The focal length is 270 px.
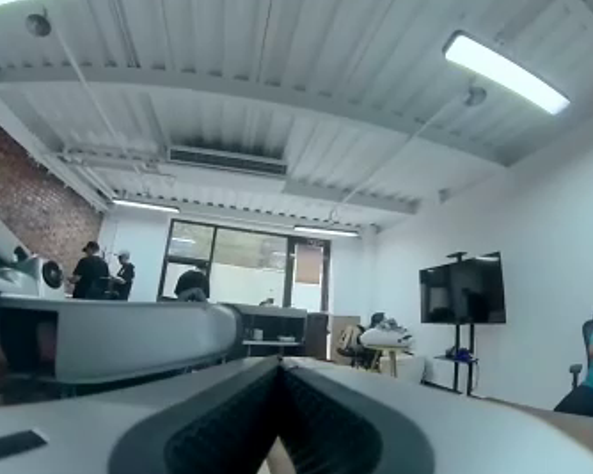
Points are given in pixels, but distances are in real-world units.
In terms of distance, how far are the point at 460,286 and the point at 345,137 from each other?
2.189 m

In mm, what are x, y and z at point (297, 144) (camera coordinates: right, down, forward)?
(18, -1112, 3128)

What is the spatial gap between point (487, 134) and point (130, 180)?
5313mm

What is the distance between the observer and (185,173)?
3187 millimetres

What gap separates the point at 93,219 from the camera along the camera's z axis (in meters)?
4.441

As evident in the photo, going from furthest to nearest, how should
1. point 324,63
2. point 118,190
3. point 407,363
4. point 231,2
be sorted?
point 118,190 > point 407,363 > point 324,63 > point 231,2

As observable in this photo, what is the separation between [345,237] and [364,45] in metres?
3.862

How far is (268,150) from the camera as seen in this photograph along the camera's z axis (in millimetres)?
3266

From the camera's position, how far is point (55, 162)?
3.005 metres

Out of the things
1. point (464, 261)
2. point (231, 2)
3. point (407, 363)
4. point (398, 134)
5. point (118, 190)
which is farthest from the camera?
point (118, 190)

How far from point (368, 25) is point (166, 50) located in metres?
1.619

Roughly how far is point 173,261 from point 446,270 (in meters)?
4.538

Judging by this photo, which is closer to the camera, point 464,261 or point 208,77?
point 208,77

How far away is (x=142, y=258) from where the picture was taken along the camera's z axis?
187.64 inches

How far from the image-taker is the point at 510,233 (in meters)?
2.665

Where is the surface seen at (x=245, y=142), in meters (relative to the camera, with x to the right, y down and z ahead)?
(-0.612, -1.153, 3.131)

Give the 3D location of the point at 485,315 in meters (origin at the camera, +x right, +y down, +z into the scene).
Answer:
(1.998, 0.829, 2.500)

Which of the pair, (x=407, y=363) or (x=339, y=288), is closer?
(x=407, y=363)

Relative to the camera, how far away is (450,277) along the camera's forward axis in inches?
120.71

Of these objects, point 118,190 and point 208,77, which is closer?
point 208,77

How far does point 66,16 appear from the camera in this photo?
51.96 inches

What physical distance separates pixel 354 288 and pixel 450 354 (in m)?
2.390

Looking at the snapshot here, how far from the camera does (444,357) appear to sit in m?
2.814
